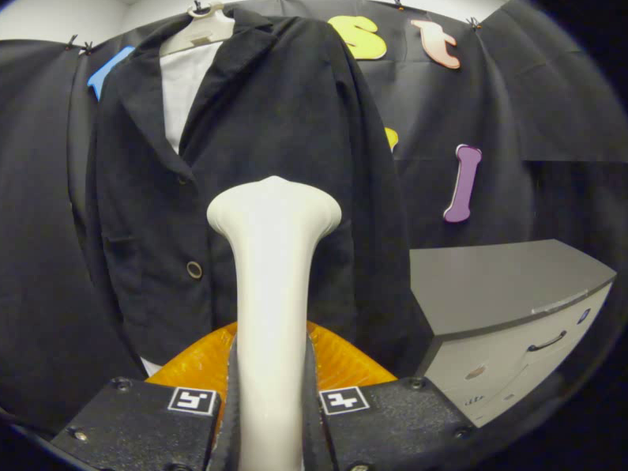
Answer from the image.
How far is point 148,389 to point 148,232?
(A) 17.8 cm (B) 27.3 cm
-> B
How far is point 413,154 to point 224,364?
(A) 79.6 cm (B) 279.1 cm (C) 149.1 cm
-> A
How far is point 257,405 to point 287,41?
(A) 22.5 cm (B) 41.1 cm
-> B
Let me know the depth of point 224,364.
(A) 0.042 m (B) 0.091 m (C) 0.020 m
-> B
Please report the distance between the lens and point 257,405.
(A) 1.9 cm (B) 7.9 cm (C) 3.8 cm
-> B
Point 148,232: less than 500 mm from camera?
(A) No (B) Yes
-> B
